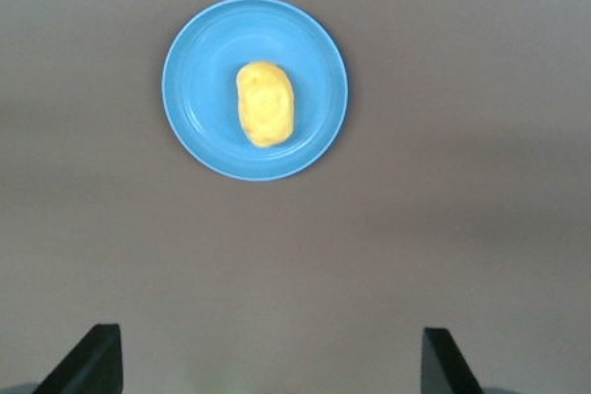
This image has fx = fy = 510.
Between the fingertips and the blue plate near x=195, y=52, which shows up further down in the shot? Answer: The fingertips.
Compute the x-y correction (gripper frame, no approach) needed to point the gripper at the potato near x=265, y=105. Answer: Left 3.2 cm, up 6.6 cm.
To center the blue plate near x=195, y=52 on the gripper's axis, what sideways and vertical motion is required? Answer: Left 10.9 cm, up 12.2 cm.
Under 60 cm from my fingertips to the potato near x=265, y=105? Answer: Yes.
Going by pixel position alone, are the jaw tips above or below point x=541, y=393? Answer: Above.
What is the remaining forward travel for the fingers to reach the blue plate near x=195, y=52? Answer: 40.6 cm.
